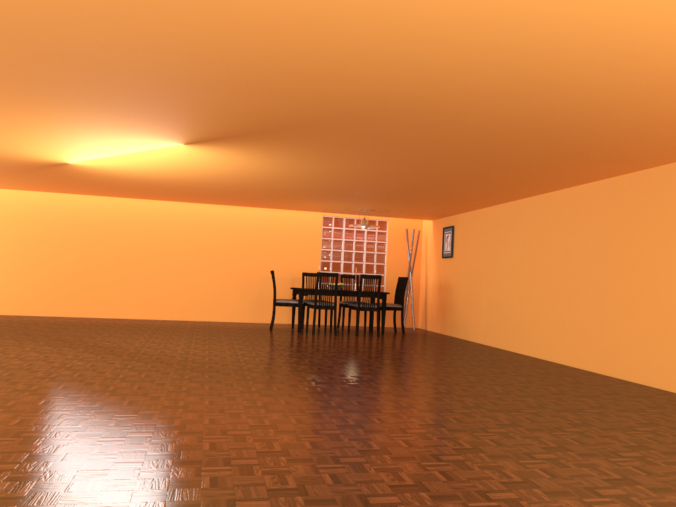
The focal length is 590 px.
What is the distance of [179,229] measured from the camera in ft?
28.6

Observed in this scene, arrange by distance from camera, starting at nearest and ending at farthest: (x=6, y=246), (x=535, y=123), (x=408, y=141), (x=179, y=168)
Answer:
(x=535, y=123), (x=408, y=141), (x=179, y=168), (x=6, y=246)

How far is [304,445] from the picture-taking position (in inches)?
97.5

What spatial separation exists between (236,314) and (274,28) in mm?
6857

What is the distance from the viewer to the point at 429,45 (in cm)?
248

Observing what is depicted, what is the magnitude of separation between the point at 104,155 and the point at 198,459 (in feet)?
12.3

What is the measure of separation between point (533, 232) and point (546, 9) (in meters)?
4.44

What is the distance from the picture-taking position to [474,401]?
360cm

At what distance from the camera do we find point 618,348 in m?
4.90

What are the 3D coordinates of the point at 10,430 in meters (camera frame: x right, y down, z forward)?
(-1.39, 0.75, 2.49)

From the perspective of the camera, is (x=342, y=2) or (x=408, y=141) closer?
(x=342, y=2)

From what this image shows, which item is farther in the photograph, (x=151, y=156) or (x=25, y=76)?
(x=151, y=156)

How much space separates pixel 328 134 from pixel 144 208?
5345 mm

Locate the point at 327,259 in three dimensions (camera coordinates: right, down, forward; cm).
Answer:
(-16, 10, 922)

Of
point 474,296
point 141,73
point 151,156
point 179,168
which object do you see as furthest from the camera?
point 474,296

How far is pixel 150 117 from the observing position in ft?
12.7

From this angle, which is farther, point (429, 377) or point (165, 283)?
point (165, 283)

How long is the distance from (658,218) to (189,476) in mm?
4058

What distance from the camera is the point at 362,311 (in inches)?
366

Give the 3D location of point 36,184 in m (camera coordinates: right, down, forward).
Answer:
(-3.74, -0.86, 7.26)

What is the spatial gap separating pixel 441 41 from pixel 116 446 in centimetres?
211

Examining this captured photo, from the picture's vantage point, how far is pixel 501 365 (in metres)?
5.36

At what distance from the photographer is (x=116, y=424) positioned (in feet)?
8.76
